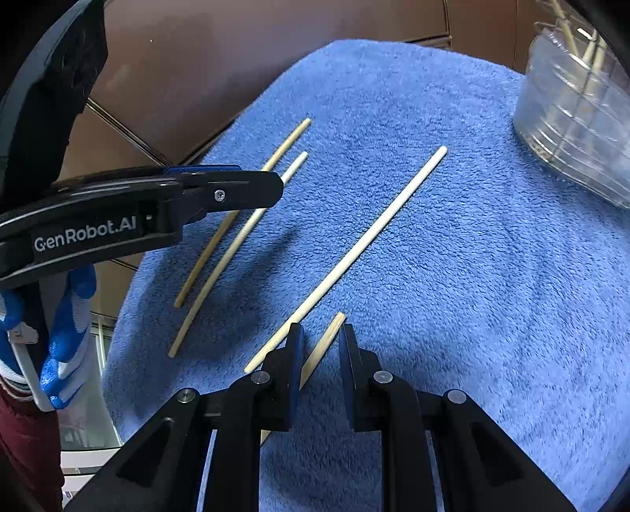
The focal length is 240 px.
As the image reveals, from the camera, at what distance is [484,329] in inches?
3.99

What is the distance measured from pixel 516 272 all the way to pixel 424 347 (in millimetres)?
68

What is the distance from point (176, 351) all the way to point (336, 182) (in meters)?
0.179

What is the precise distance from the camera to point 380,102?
0.170 m

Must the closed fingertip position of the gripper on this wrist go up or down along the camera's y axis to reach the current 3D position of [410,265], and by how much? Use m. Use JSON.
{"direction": "up", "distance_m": 0.038}

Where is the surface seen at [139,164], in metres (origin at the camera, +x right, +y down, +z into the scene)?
(-0.277, -0.159, 0.268)

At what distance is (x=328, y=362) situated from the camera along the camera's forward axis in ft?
0.416

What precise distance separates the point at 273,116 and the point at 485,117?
0.201 meters

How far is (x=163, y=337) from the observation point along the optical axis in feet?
0.568

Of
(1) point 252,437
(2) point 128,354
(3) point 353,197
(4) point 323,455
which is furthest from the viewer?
(2) point 128,354

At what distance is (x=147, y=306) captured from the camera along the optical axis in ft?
0.631

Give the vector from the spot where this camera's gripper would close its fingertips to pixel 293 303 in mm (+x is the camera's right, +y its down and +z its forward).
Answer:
(-17, -15, 13)

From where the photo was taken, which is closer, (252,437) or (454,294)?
(252,437)

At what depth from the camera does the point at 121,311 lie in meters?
0.212

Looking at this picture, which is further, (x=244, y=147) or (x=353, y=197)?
(x=244, y=147)

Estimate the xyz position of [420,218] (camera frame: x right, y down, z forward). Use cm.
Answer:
(5.8, -2.9, 13.1)

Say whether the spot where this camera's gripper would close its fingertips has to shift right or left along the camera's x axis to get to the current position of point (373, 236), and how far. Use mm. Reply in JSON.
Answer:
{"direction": "right", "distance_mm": 29}

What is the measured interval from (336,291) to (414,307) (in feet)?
0.143

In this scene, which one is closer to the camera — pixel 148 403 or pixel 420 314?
pixel 420 314

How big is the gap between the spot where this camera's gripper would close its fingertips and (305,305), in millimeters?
20

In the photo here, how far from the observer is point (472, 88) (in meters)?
0.144

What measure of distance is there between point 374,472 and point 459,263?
126 millimetres

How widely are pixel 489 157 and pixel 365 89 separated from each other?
0.428 ft

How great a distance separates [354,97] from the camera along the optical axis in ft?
0.597

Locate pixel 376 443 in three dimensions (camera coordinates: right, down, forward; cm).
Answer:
(3.0, 9.4, 10.3)

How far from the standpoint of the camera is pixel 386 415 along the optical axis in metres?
0.062

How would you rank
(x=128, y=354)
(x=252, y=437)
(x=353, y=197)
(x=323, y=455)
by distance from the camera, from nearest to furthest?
1. (x=252, y=437)
2. (x=323, y=455)
3. (x=353, y=197)
4. (x=128, y=354)
